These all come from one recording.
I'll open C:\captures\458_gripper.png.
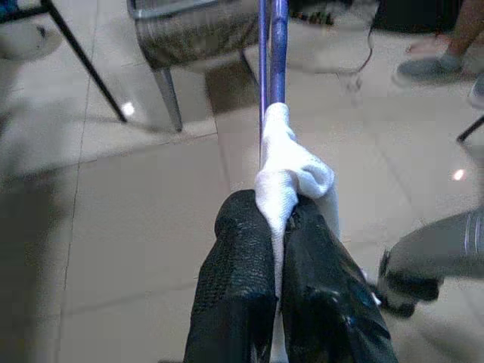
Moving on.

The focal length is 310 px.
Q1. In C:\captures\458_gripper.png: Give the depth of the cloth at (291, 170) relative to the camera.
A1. 7.8cm

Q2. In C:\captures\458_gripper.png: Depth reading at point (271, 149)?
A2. 8.9cm

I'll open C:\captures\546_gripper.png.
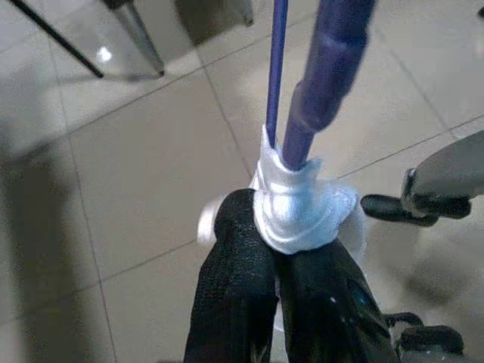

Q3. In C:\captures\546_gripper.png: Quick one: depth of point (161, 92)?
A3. 104.5cm

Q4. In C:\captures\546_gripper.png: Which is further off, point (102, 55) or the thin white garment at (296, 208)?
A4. point (102, 55)

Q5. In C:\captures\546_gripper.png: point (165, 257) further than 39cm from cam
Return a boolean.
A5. true

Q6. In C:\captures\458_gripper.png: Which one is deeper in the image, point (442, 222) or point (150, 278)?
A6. point (150, 278)

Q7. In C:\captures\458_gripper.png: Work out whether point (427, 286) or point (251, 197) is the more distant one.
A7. point (427, 286)

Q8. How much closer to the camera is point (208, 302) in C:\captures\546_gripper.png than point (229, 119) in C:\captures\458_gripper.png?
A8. 114.2cm

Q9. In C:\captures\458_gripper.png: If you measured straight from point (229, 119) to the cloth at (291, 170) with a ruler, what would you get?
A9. 115.4cm

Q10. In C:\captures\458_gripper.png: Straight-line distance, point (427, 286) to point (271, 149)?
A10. 54.0cm

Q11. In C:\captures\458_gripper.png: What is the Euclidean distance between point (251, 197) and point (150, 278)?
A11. 90.9cm

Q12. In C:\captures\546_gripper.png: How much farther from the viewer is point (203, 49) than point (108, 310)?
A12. 16.1cm

